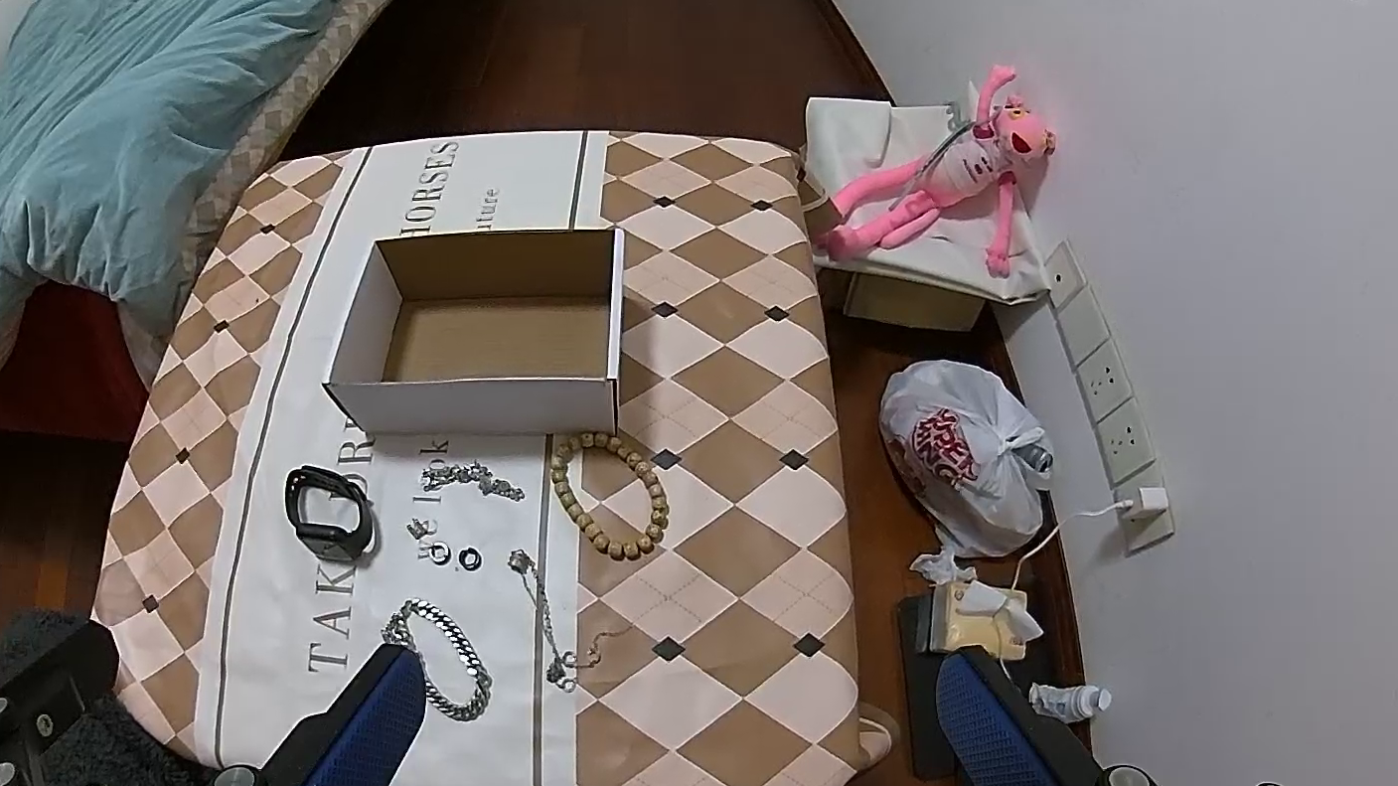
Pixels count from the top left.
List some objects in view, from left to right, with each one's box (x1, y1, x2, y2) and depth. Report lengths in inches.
- black smart band: [285, 465, 375, 561], 13.3 in
- white cardboard box: [325, 229, 623, 434], 16.5 in
- silver necklace: [383, 599, 492, 722], 13.2 in
- silver necklace: [423, 460, 525, 502], 14.8 in
- silver necklace: [508, 550, 618, 693], 13.3 in
- pink panther plush toy: [824, 66, 1055, 277], 26.7 in
- white plastic bag: [880, 361, 1052, 556], 27.8 in
- plastic bottle: [1029, 685, 1112, 723], 25.0 in
- white power adapter: [1124, 486, 1169, 522], 21.8 in

